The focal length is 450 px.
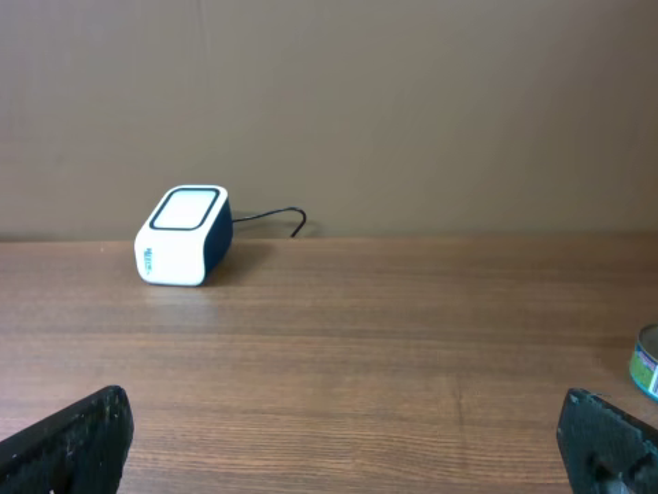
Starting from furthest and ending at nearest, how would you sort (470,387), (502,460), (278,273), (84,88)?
(84,88) → (278,273) → (470,387) → (502,460)

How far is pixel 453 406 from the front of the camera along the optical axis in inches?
13.48

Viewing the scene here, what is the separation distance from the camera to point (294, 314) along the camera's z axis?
0.472 meters

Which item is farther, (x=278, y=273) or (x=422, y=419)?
(x=278, y=273)

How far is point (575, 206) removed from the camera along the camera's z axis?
605 mm

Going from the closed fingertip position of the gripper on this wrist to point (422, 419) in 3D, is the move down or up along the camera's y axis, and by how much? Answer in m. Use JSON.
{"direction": "down", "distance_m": 0.095}

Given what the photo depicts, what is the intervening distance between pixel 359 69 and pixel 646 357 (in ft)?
1.437

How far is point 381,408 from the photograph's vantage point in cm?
34.6

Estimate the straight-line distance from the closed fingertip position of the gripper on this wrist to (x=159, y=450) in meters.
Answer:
0.285

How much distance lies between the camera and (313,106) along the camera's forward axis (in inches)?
23.10

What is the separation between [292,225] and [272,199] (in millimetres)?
48

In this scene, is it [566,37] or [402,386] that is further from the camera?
[566,37]

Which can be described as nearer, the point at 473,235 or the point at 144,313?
the point at 144,313

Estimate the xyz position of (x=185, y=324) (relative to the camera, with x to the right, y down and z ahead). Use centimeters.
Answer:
(-14.9, 8.1, 46.9)

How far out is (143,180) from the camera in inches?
25.85

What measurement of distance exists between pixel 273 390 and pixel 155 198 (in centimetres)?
40.9

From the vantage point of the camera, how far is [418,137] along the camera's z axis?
23.20 inches

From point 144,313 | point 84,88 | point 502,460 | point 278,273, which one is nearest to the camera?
point 502,460

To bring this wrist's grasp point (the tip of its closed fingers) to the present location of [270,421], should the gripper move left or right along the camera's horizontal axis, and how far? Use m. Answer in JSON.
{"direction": "left", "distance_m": 0.047}

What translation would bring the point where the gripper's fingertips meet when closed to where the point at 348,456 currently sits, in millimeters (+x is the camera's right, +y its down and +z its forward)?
(11, 111, 214)

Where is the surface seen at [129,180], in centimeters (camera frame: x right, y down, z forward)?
(-29.1, -9.7, 65.9)

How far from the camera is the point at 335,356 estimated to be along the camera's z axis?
407 millimetres

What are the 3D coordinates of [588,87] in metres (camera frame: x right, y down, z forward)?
(0.326, -0.201, 0.541)

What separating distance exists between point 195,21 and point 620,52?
1.722 ft

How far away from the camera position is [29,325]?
1.587ft

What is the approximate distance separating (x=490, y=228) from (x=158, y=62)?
19.87 inches

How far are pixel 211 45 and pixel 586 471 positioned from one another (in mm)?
604
